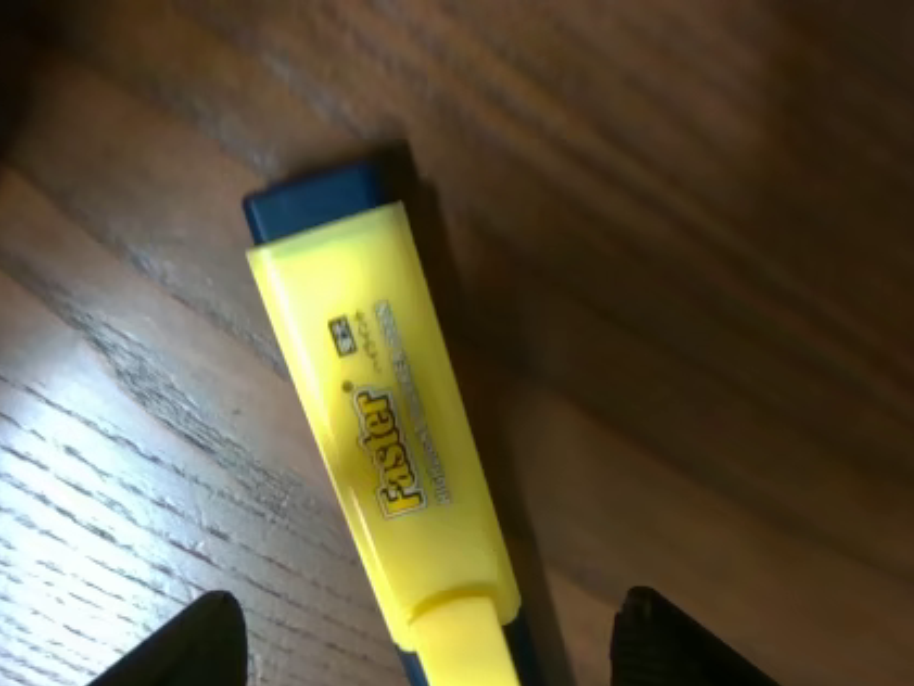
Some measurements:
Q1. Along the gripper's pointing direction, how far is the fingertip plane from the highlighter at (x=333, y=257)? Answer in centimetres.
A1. 3.3

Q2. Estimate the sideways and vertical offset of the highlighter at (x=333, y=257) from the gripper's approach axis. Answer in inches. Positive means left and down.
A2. [0.5, -1.8]

